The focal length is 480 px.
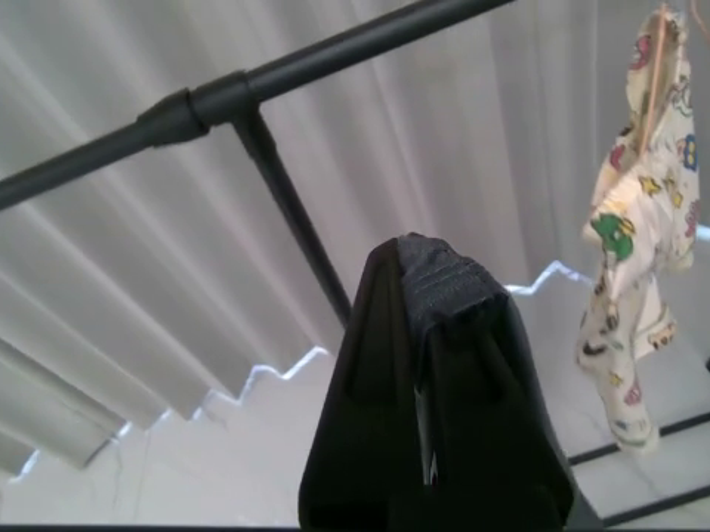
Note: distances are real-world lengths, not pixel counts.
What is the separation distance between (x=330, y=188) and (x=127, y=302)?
1.874 feet

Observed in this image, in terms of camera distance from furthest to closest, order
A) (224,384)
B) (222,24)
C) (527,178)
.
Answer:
1. (224,384)
2. (527,178)
3. (222,24)

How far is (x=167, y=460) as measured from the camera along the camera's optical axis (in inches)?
57.57

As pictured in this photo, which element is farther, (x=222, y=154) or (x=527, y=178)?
(x=527, y=178)

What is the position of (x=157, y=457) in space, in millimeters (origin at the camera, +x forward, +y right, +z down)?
(1476, -600, 585)

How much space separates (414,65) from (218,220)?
54.9 cm

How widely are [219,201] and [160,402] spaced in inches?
30.40

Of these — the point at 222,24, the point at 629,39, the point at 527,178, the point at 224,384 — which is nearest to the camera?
the point at 222,24

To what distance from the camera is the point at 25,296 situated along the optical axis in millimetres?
1126

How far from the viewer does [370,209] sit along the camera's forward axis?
1.204m

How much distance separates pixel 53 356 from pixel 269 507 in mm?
696

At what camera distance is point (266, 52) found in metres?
0.898

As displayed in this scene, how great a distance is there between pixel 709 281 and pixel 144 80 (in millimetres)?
1469

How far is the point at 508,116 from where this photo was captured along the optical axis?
111.0 centimetres

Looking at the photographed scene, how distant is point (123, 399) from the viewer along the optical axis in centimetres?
145.3

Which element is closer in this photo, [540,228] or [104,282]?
[104,282]

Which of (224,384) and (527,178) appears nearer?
(527,178)

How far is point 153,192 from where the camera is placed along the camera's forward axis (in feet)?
3.375

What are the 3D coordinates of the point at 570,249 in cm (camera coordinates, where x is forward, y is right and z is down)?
(139.9, 62.9, -4.9)

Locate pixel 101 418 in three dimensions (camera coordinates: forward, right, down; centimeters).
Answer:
(150.8, -78.7, 47.7)

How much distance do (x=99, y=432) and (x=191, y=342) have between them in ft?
1.696

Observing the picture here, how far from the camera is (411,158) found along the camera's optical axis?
3.734ft

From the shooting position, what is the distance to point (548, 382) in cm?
127.5
